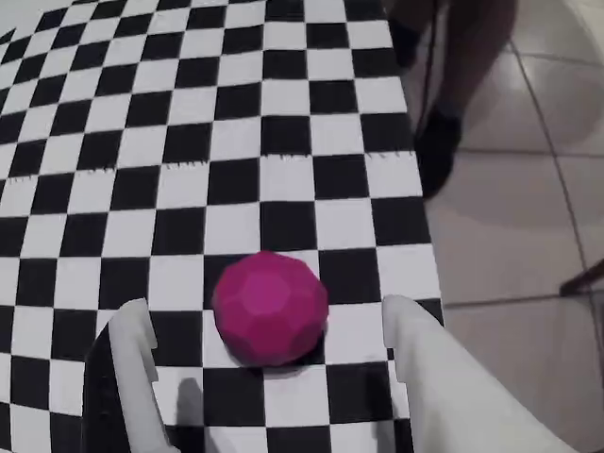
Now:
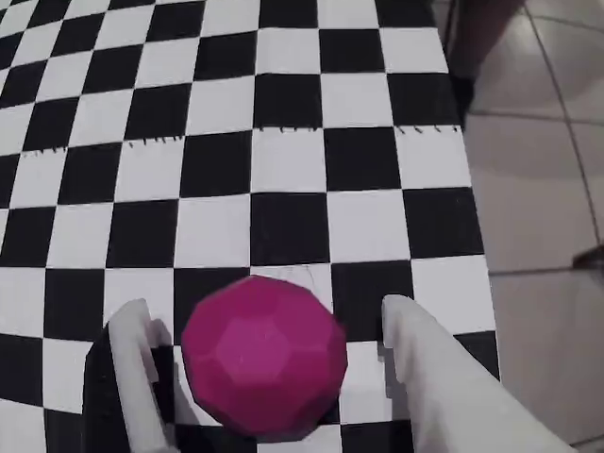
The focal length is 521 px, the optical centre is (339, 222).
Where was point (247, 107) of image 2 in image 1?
[255, 140]
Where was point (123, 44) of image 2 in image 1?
[155, 90]
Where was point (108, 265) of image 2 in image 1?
[153, 254]
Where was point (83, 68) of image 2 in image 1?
[124, 107]
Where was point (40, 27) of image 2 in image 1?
[81, 71]
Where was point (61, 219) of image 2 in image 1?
[113, 222]
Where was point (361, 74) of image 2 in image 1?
[341, 114]
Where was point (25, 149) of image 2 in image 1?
[78, 169]
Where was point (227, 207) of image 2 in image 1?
[242, 211]
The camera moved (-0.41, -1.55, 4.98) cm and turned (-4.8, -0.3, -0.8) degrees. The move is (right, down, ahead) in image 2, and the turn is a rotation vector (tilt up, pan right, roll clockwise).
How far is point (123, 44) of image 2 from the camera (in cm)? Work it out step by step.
In image 1: (155, 90)
Lens distortion: too large to triangulate
Estimated depth ≈ 15.5 cm
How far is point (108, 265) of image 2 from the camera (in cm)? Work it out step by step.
In image 1: (153, 254)
Lens distortion: too large to triangulate
Estimated depth ≈ 12.5 cm
